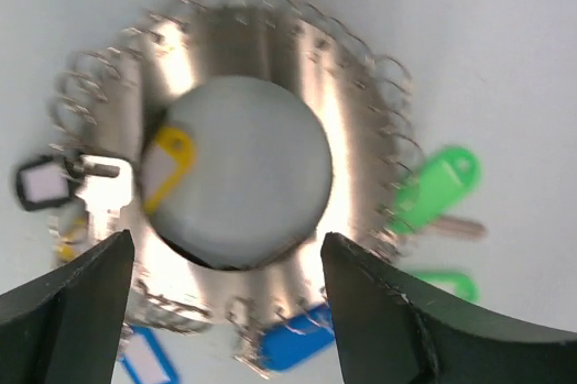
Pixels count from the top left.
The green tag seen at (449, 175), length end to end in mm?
about 45 mm
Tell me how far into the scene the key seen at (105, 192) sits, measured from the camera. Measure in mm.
about 202 mm
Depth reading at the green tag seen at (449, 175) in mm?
about 196 mm
